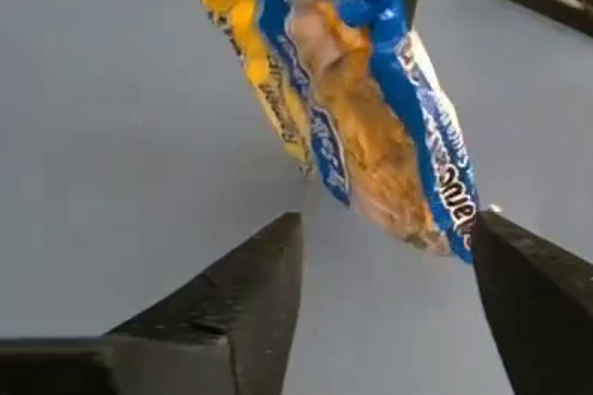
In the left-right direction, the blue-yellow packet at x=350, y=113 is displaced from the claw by 12 mm to the left.
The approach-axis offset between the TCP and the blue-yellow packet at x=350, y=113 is 42 mm.
